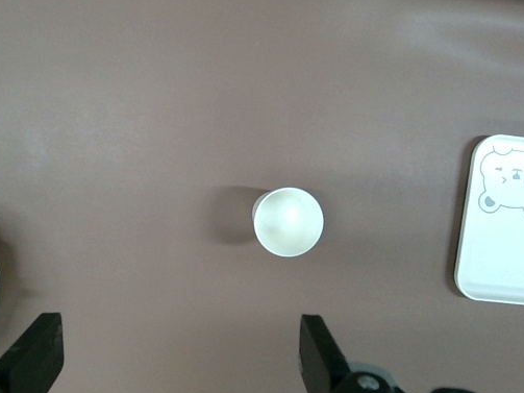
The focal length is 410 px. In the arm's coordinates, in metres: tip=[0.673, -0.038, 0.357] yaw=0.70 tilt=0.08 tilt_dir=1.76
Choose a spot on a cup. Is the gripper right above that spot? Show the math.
Cup: at (288, 216)
Where the gripper would land: (188, 226)
Offset right in the picture ≈ 0.117 m
Offset up in the picture ≈ 0.016 m
Picture right, in the arm's axes = (cos(yaw), sin(yaw)) = (cos(0.70), sin(0.70)) = (0.765, 0.644)
Picture up, in the arm's axes = (-sin(yaw), cos(yaw)) = (-0.644, 0.765)
Move = offset right × picture right + offset up × picture up = 0.117 × (0.765, 0.644) + 0.016 × (-0.644, 0.765) = (0.079, 0.088) m
New position = tip + move = (0.673, -0.038) + (0.079, 0.088) = (0.752, 0.050) m
Distance to move = √(0.079² + 0.088²) = 0.118 m
Lined up (within 0.02 m)? 0.118 ≥ 0.02, so no
